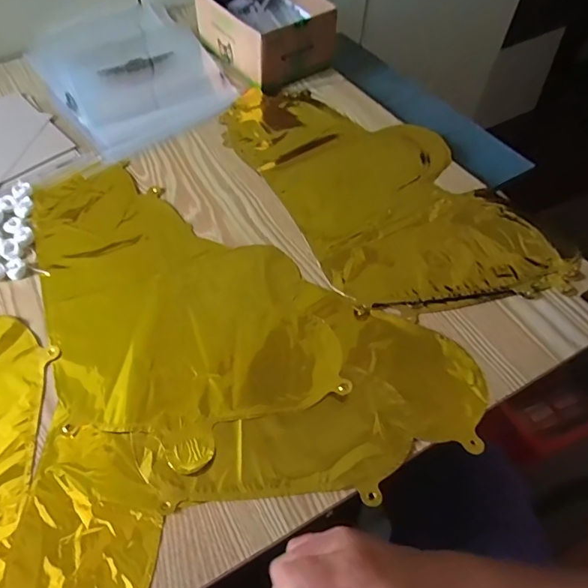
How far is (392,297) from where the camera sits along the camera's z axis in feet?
1.46

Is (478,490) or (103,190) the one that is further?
(478,490)

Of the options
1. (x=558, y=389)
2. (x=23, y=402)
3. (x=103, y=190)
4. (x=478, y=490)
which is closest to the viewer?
(x=23, y=402)

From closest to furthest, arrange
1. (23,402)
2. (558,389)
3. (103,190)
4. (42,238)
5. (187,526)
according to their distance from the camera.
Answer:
(187,526), (23,402), (42,238), (103,190), (558,389)

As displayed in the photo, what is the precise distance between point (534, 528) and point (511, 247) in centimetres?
38.0

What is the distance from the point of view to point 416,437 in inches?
13.91

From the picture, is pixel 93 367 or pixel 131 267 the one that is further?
pixel 131 267

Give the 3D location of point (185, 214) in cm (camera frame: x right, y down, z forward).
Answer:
(-12.5, -8.5, 52.0)

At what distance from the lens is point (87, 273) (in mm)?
455

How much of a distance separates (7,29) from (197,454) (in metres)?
0.86

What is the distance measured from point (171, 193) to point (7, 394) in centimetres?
28.9

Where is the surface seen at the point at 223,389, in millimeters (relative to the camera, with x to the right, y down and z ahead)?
(-62, 85, 375)

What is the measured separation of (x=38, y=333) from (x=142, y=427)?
15.1 cm

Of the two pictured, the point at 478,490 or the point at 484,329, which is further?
the point at 478,490

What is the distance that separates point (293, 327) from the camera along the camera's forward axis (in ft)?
1.38

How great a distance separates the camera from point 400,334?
1.374 ft

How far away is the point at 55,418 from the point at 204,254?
0.716 ft

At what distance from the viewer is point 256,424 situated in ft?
1.17

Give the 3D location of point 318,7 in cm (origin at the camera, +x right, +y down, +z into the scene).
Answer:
(2.9, -39.1, 70.2)

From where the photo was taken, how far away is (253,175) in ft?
1.83

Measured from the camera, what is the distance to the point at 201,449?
33.9 centimetres

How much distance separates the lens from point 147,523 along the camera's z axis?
0.992ft

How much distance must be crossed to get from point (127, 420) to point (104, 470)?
44 mm
